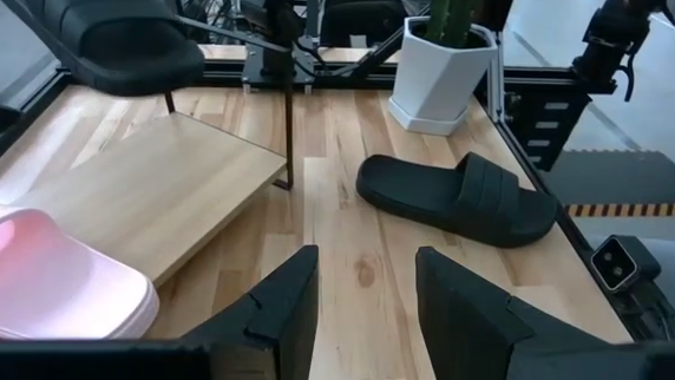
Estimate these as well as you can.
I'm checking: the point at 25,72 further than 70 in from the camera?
yes
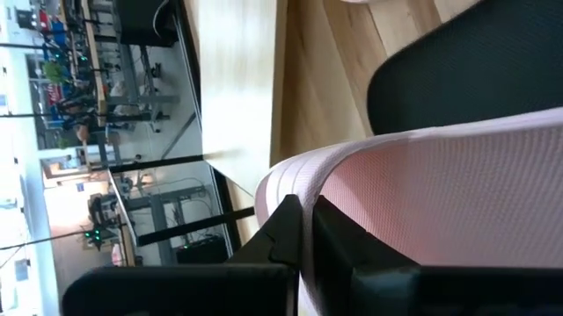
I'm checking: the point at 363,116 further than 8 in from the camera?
yes
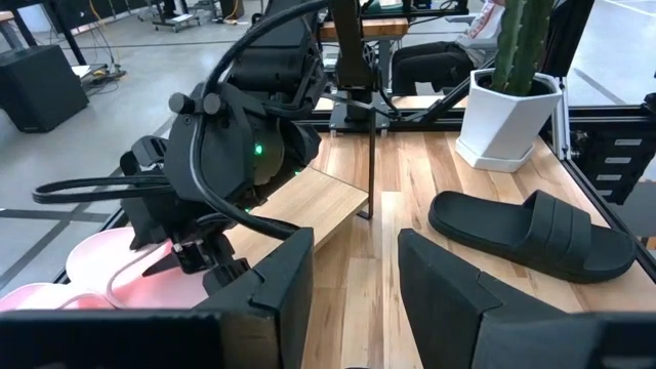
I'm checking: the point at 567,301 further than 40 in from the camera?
no
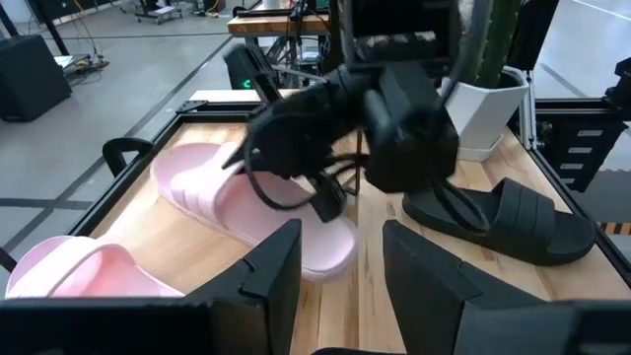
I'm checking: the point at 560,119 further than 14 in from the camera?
yes
